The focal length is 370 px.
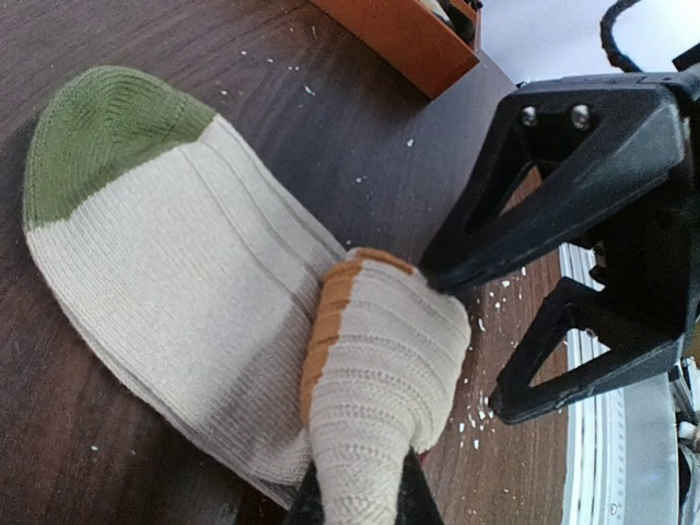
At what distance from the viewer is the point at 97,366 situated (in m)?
0.08

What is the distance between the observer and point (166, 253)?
0.09 metres

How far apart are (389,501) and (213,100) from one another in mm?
150

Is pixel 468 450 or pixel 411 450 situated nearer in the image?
pixel 411 450

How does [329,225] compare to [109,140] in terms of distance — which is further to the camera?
[329,225]

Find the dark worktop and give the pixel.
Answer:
[66,481]

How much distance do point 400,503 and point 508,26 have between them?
0.64 m

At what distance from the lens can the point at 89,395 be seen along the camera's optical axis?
74mm

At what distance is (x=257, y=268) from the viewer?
104 mm

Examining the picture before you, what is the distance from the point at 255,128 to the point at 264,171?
0.119ft

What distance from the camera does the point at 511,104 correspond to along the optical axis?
106mm

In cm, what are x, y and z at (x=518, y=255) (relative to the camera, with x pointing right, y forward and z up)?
(3.8, 8.1, 0.4)

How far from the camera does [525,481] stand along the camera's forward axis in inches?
6.39

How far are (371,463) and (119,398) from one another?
6.7cm

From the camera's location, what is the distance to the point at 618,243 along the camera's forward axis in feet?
0.38

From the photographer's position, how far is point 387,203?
17.2 centimetres

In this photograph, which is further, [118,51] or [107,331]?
[118,51]

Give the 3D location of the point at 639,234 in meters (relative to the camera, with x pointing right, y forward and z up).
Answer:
(0.096, 0.101, 0.013)
